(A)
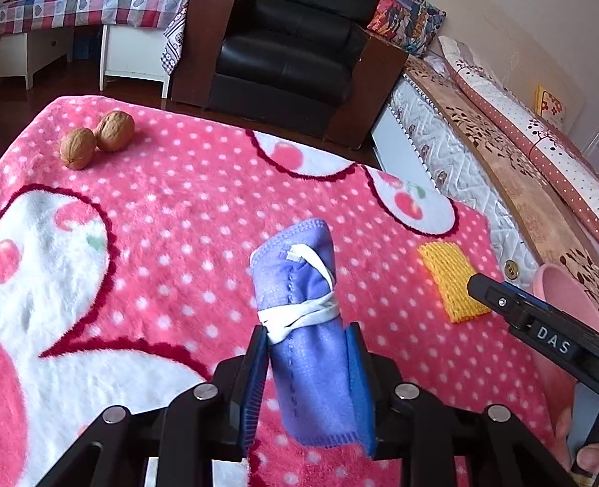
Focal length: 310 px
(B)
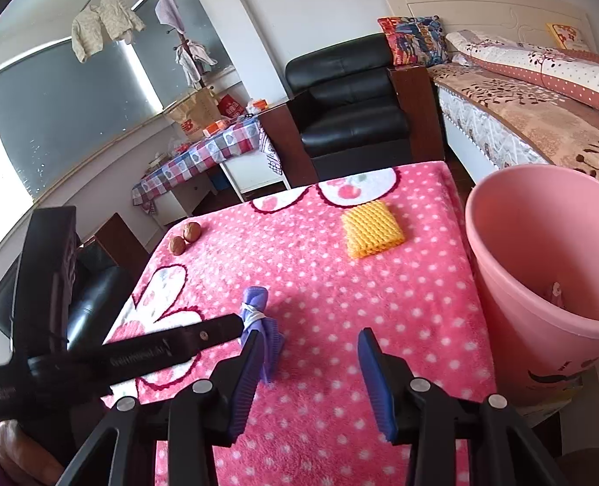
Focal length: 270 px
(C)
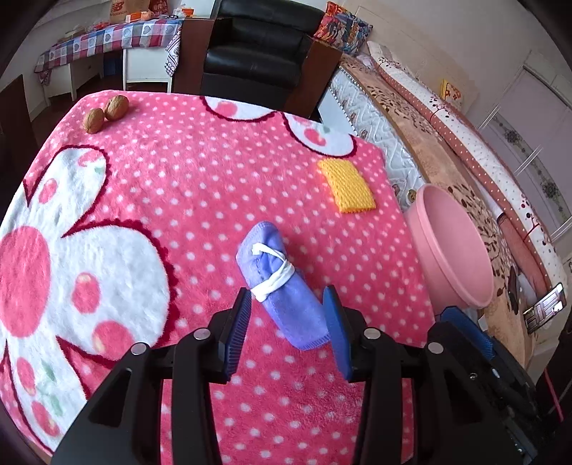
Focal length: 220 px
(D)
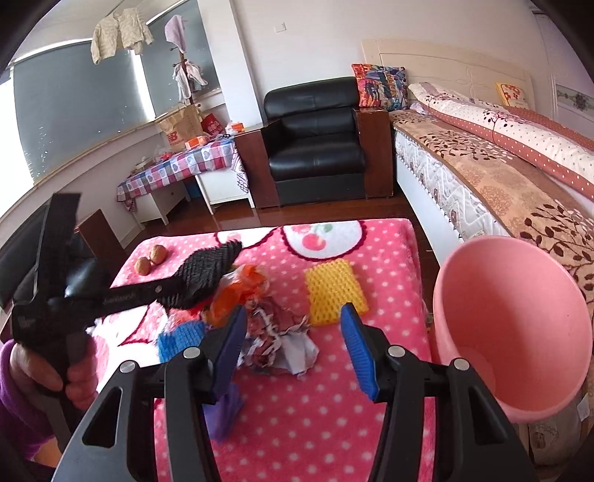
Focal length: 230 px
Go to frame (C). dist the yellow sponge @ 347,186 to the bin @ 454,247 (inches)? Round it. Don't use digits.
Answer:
Twelve inches.
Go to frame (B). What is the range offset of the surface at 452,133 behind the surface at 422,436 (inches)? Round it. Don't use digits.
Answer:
Thirty-nine inches.
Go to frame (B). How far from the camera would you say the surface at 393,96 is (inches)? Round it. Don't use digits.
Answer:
Fifty-three inches.
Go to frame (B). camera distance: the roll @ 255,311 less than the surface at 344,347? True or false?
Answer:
False.
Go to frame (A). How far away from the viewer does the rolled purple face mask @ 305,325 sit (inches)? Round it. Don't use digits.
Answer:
Five inches.
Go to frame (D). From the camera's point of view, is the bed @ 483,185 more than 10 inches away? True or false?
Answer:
True.
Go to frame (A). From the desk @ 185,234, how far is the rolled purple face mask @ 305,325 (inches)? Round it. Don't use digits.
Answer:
Five inches.
